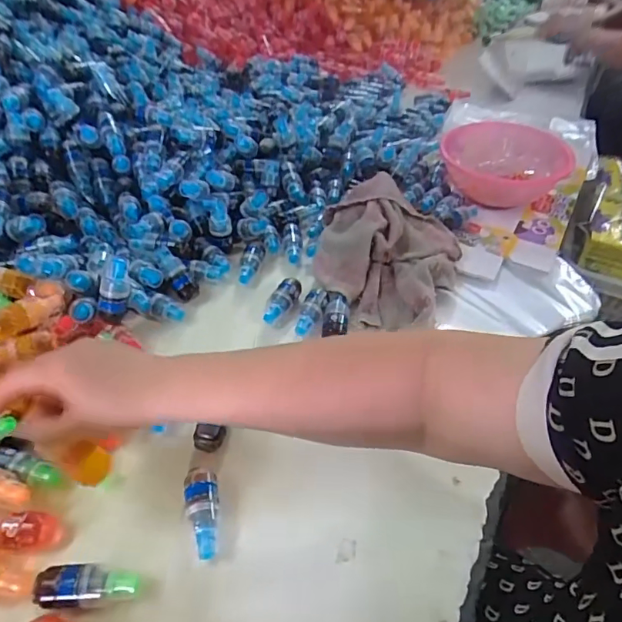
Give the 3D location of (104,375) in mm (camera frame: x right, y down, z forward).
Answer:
(-154, 48, 357)

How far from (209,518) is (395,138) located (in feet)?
2.533

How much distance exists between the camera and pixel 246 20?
1.306 m

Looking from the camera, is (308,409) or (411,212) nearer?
(308,409)

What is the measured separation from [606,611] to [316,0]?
61.75 inches

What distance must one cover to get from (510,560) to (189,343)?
0.418 metres

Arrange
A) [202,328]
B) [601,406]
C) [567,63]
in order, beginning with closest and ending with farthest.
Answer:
[601,406]
[202,328]
[567,63]

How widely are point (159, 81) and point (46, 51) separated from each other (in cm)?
21.0

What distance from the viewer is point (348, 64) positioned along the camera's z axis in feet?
4.100

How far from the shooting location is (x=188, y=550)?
410mm

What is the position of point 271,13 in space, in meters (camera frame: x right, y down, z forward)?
(-0.113, -0.845, 1.358)

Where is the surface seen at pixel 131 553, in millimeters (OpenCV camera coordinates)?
(-152, 205, 404)

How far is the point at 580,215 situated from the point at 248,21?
102.7 centimetres

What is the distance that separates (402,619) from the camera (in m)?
0.383

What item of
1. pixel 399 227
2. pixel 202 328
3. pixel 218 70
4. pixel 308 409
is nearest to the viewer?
pixel 308 409

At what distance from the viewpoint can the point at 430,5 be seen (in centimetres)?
144.2

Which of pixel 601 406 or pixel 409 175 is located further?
pixel 409 175

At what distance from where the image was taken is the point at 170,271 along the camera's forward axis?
0.613 metres

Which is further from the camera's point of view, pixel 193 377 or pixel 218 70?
pixel 218 70

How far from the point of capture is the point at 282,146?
0.825 m

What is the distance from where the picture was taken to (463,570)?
15.98 inches

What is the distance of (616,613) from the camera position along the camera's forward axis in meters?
0.235

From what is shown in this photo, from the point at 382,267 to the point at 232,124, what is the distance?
39.3 cm
